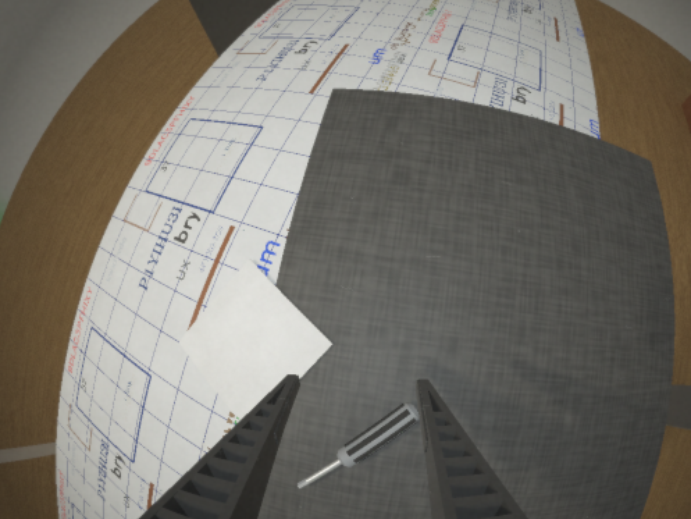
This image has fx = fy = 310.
Operator: Is the separation between the tile at (252,340) and the camera under 4 inches?
Robot: nope
Operator: Tell me the distance between the camera and the screwdriver at (370,440). Answer in inches.
Robot: 7.9
Operator: What's the distance between the screwdriver at (370,440) and the tile at (252,340)? Answer in inches.
Robot: 5.0
Operator: Let me know the depth of the spot at (363,9). Answer in inches.
Robot: 15.3
